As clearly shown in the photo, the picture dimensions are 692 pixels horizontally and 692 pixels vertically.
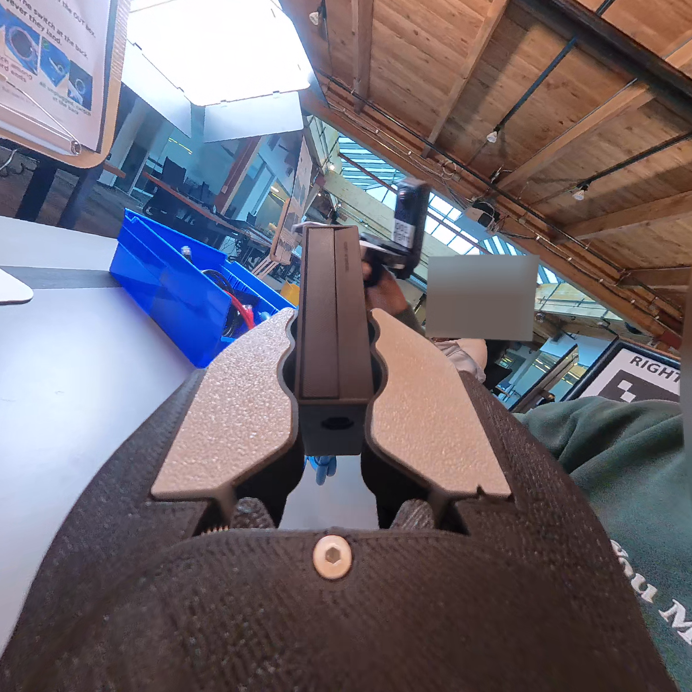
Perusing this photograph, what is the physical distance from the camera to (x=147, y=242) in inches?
17.65

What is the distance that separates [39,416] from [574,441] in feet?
1.680

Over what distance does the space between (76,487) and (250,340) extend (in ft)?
0.597

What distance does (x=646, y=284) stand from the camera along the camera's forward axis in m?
4.427

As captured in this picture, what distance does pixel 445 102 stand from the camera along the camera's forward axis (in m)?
3.853

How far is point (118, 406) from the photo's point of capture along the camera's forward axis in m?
0.268

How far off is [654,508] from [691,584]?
6.0 centimetres

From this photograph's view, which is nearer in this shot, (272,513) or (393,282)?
(272,513)

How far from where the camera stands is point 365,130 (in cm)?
487.8

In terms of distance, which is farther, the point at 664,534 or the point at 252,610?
the point at 664,534

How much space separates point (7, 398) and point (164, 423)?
9.31 inches

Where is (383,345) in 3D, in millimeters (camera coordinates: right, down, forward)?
(11, 0, 104)

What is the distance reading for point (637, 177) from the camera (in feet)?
11.047

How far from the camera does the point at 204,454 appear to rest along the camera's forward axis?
6.9cm

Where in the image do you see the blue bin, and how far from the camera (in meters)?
(170, 284), 0.424 meters

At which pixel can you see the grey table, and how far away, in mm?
(32, 388), 232 mm

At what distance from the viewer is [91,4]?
28.4 cm

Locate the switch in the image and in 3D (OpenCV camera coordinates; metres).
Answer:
(331,367), at (-0.005, 0.007, 0.103)

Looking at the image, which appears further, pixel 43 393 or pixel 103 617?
pixel 43 393

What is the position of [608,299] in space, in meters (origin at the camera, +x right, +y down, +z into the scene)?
(3.882, -0.712, 4.968)
